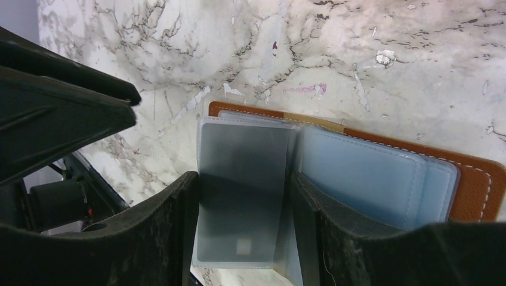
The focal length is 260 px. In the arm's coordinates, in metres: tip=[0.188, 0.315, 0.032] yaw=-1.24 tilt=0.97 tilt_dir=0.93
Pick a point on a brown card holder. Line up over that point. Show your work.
Brown card holder: at (482, 183)
Where the gripper would land: (245, 177)
Offset right in the image ≈ 0.103 m
Offset up in the image ≈ 0.009 m, ignoring height (the point only appears below the landing spot because of the viewpoint)
Image right, in the arm's axes = (cos(yaw), sin(yaw)) = (cos(-1.24), sin(-1.24)) = (0.325, -0.946)
Image up, in the arm's axes = (-sin(yaw), cos(yaw)) = (0.946, 0.325)
Move = offset right * image right + offset up * image up = 0.103 * (0.325, -0.946) + 0.009 * (0.946, 0.325) = (0.042, -0.095) m
New position = tip + move = (0.188, 0.315) + (0.042, -0.095) = (0.230, 0.220) m
Distance to move = sqrt(0.042^2 + (-0.095)^2) = 0.104 m
Lined up before moving (within 0.02 m)? 0.104 >= 0.02, so no
